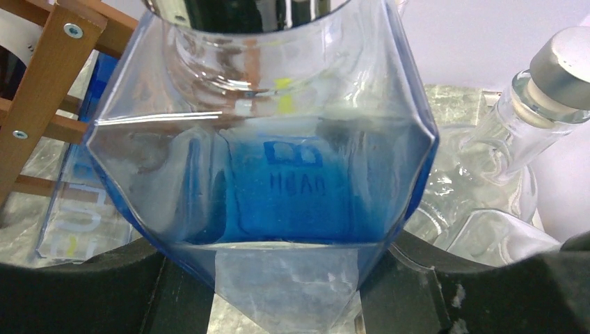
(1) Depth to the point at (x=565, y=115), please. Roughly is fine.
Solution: 0.12 m
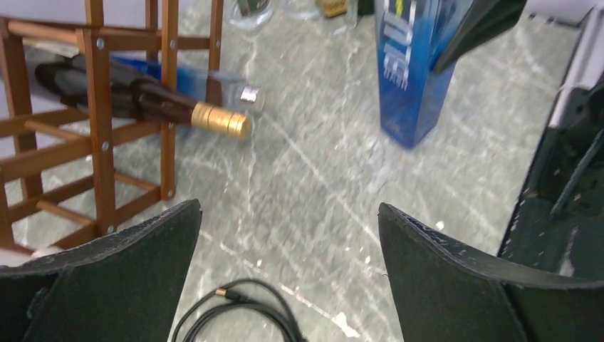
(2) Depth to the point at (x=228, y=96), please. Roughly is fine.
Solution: 0.43 m
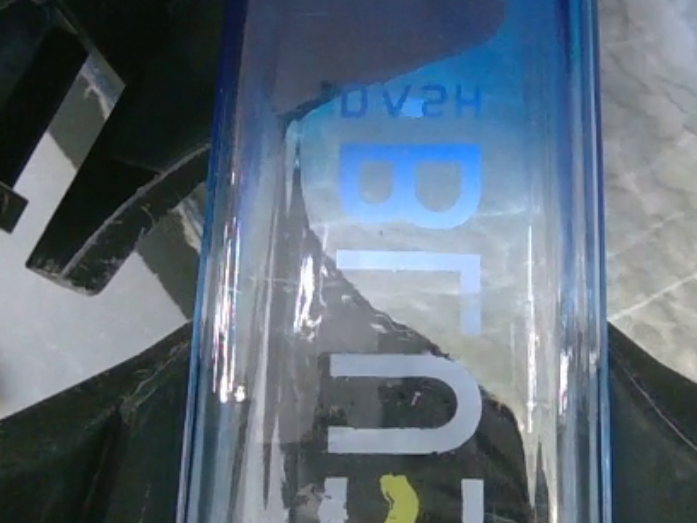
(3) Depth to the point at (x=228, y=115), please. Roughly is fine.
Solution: 0.12 m
